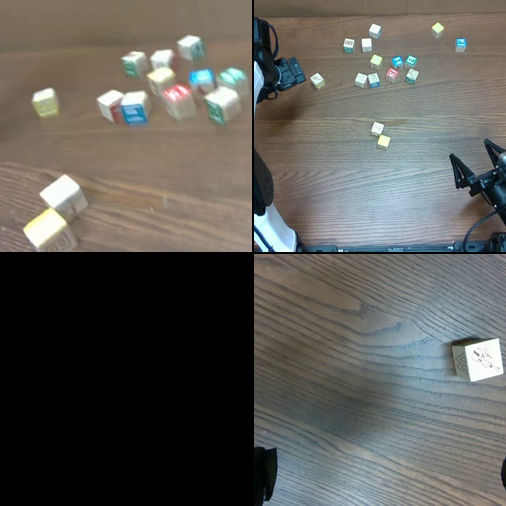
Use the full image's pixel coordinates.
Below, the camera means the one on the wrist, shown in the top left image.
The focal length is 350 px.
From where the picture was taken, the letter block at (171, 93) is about 45.3 centimetres away.
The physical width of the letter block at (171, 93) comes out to 3.8 centimetres.
